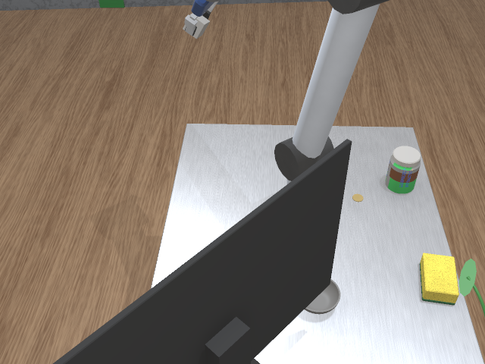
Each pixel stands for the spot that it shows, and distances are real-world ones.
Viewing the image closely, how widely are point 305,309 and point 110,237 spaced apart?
117.3 cm

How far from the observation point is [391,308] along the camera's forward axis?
39.92 inches

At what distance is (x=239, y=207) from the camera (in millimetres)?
1220

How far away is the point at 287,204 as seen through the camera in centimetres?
64.2

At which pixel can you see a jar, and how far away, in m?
(403, 170), 1.188 m

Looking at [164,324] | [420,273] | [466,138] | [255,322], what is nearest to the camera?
[164,324]

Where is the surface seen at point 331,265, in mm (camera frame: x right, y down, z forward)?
(145, 135, 862)

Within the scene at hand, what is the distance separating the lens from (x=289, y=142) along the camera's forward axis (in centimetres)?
106.0

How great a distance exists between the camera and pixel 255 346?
0.783m

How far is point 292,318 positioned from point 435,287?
32.9 centimetres

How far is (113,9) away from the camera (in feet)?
11.263

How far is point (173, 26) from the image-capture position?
3245 mm

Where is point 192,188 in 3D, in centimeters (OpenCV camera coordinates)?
(-12.1, 1.5, 127.0)

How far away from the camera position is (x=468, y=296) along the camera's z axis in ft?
5.798

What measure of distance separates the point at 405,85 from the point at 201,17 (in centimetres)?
170.5

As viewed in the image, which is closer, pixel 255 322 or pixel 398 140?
pixel 255 322

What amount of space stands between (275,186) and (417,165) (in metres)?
0.328

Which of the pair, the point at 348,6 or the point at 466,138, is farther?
the point at 466,138
